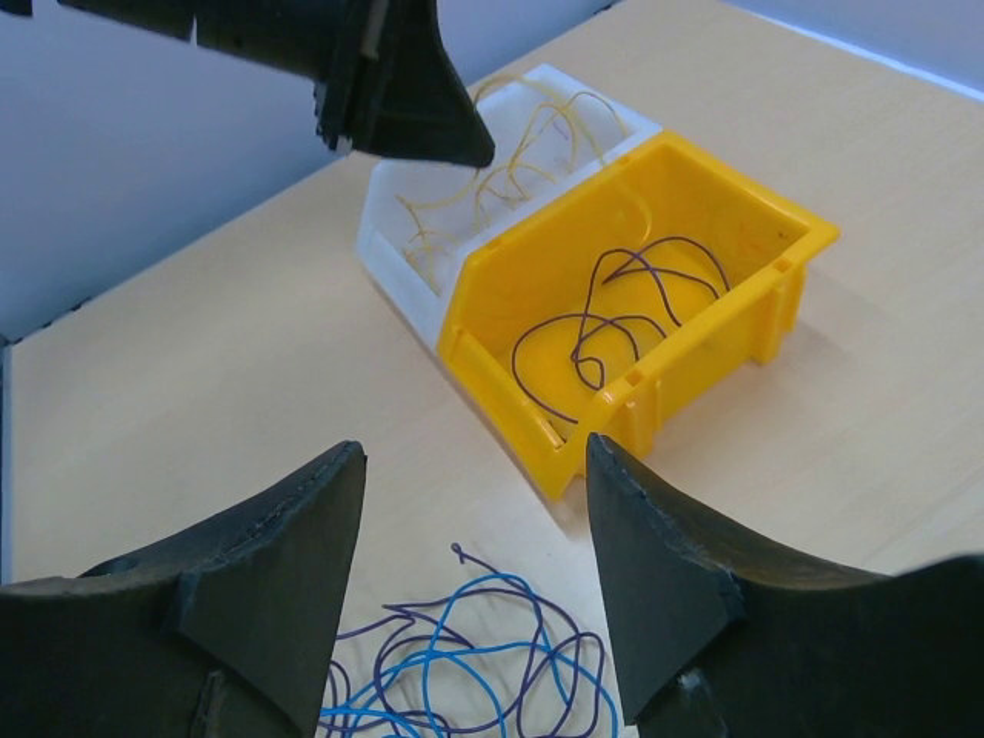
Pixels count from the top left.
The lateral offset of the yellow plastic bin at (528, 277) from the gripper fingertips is 2.5 centimeters to the right.
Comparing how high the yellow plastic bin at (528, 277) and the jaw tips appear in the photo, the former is higher.
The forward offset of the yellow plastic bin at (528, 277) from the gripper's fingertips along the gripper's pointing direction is 18.5 centimeters.
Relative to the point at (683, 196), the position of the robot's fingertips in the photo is lower.
